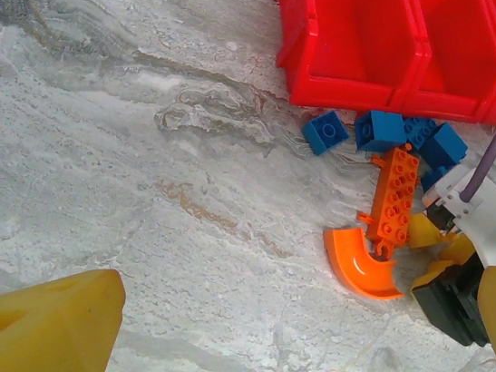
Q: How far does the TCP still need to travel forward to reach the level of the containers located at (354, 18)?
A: 14.9 inches
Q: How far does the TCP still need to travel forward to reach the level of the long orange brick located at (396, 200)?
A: 8.7 inches
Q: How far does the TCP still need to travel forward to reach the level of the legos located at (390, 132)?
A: 10.2 inches
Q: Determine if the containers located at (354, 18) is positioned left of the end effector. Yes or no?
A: no
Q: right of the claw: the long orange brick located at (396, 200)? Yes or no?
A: yes
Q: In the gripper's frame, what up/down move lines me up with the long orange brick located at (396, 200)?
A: down by 4.5 inches
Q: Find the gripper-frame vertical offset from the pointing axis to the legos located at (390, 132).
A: down by 2.4 inches
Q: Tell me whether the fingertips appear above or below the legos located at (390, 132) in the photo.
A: below
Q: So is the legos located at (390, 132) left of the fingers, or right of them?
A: right
